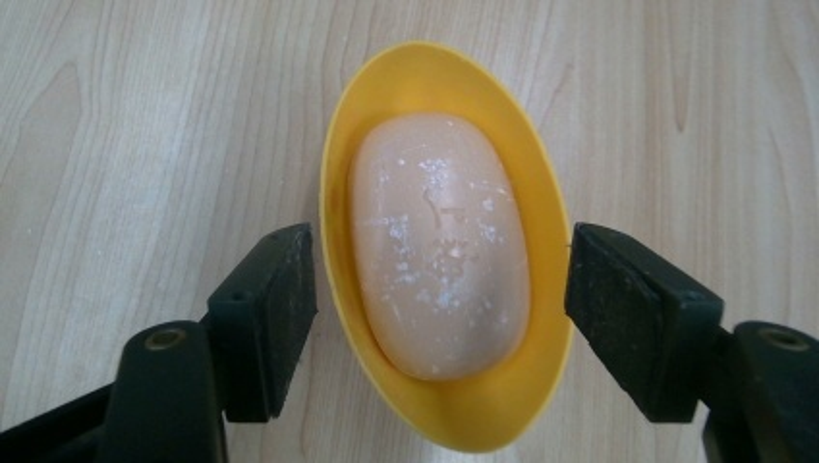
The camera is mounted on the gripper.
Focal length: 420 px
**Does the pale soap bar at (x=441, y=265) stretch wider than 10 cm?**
no

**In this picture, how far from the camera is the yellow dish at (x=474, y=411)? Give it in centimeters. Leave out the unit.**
12.9

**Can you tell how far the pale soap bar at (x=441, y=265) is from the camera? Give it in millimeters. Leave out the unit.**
130

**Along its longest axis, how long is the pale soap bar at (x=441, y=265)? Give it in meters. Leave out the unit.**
0.085

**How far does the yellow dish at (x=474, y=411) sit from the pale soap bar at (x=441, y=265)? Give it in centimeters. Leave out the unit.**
4.7

